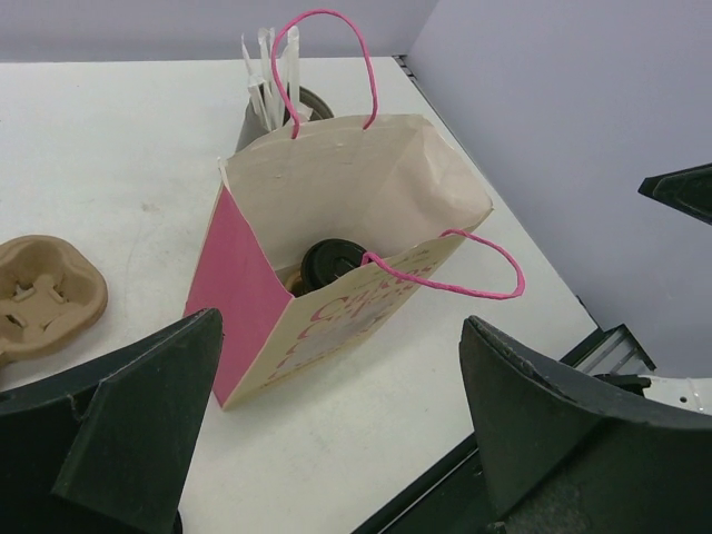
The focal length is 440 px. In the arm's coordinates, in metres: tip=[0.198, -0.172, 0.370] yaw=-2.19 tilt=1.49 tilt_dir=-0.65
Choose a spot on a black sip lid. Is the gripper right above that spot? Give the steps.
Black sip lid: pixel (329, 258)
Going straight down, the gripper lands at: (199, 476)
Gap right in the image: about 0.078 m
Gap up in the image: about 0.204 m
Image right, in the arm's axes = (cos(yaw), sin(yaw)) = (cos(-2.19), sin(-2.19)) = (-0.580, -0.814)
Image up, in the arm's axes = (-sin(yaw), cos(yaw)) = (0.814, -0.580)
Move = gap right * image right + gap up * image up = 0.078 * (-0.580, -0.814) + 0.204 * (0.814, -0.580) = (0.121, -0.182) m
Goal = tip + move = (0.198, -0.172) + (0.121, -0.182) = (0.319, -0.354) m
Length of the move = sqrt(0.121^2 + (-0.182)^2) = 0.219 m
Lined up (within 0.02 m)? 0.219 >= 0.02, so no
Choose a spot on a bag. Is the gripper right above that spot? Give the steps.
Bag: pixel (376, 183)
Going straight down, the gripper lands at: (199, 476)
Gap right in the image: about 0.102 m
Gap up in the image: about 0.268 m
Image right, in the arm's axes = (cos(yaw), sin(yaw)) = (cos(-2.19), sin(-2.19)) = (-0.580, -0.814)
Image up, in the arm's axes = (-sin(yaw), cos(yaw)) = (0.814, -0.580)
Move = gap right * image right + gap up * image up = 0.102 * (-0.580, -0.814) + 0.268 * (0.814, -0.580) = (0.159, -0.238) m
Goal = tip + move = (0.198, -0.172) + (0.159, -0.238) = (0.357, -0.410) m
Length of the move = sqrt(0.159^2 + (-0.238)^2) = 0.286 m
Lined up (within 0.02 m)? 0.286 >= 0.02, so no
